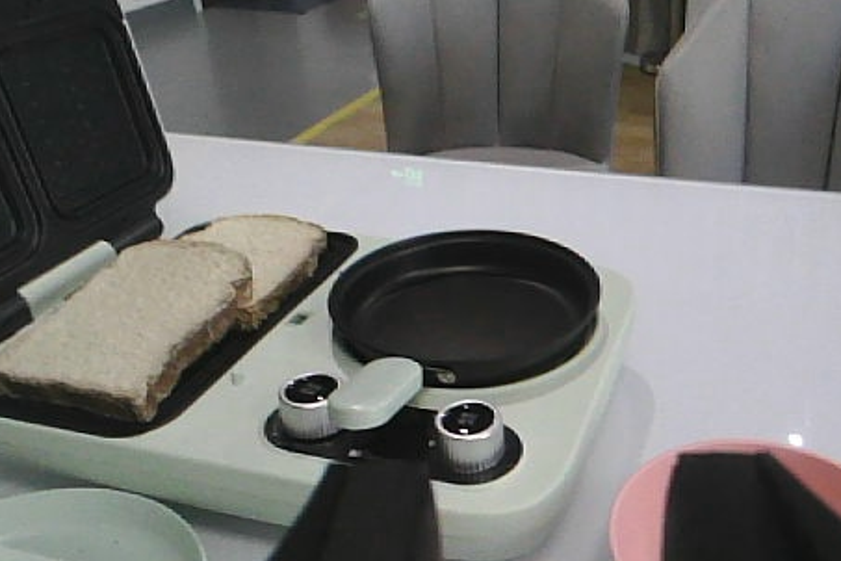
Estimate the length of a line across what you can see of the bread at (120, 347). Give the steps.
True span ≈ 13.1 cm
Edge pixels: (51, 402), (240, 255)
Apparent span = √((240 - 51)² + (402 - 255)²) = 239 px
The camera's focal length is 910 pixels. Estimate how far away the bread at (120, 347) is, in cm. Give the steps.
Distance = focal length · true span / apparent span = 910 · 13.1 / 239 = 49.9 cm
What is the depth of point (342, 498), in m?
0.10
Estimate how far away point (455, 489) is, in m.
0.42
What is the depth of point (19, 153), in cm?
57.2
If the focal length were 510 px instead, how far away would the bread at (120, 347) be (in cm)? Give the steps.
Distance = focal length · true span / apparent span = 510 · 13.1 / 239 = 28.0 cm
